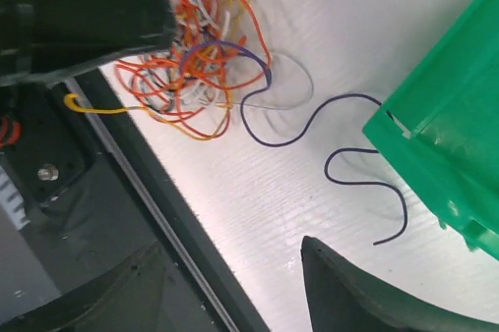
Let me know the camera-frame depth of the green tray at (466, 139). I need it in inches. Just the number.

8.2

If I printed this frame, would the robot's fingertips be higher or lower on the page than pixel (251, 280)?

higher

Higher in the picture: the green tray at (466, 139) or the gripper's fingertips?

the green tray at (466, 139)

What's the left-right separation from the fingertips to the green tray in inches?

right by 5.2

